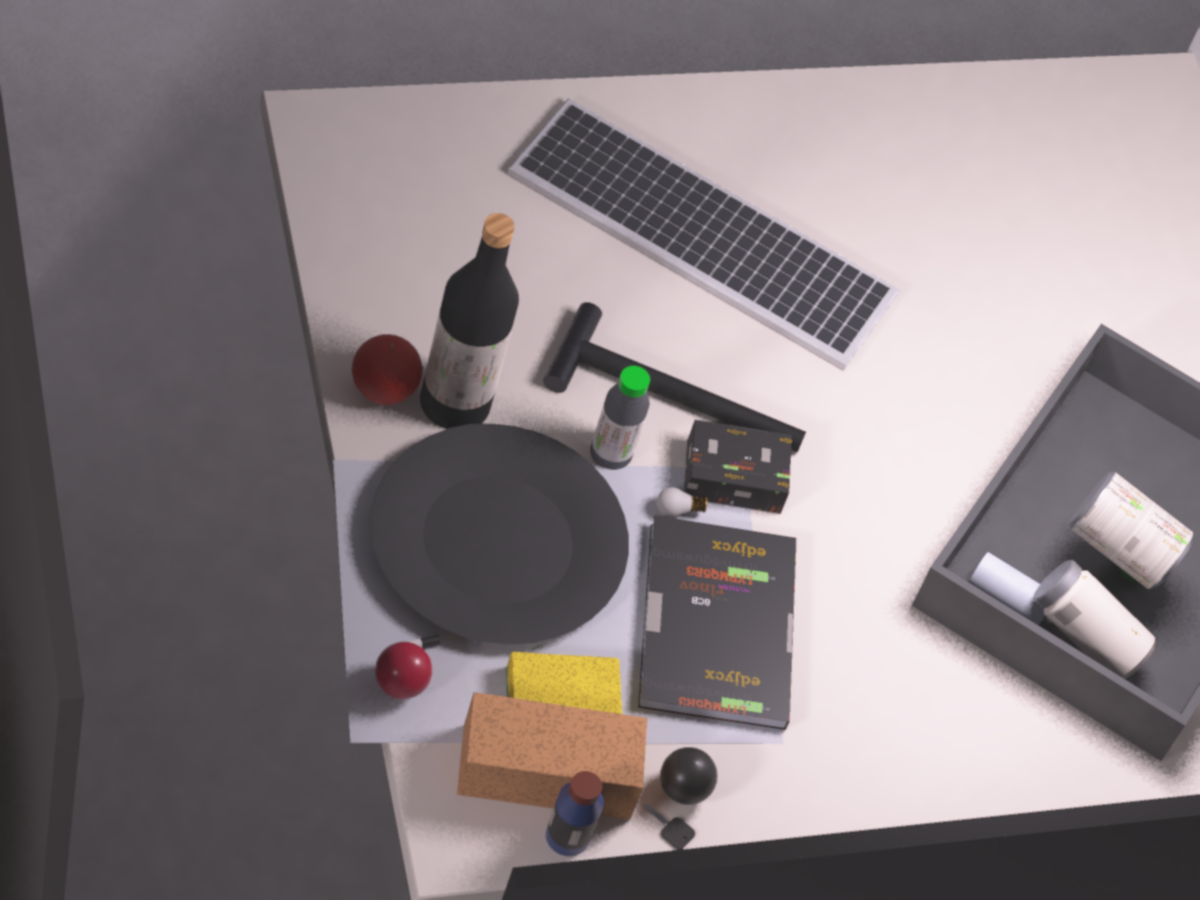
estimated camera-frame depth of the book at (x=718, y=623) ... 11 ft.
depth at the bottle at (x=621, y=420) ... 11 ft.
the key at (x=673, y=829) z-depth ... 10 ft.
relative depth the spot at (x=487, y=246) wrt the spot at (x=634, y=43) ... -5 ft.
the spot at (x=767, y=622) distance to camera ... 11 ft.
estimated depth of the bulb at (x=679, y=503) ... 11 ft.
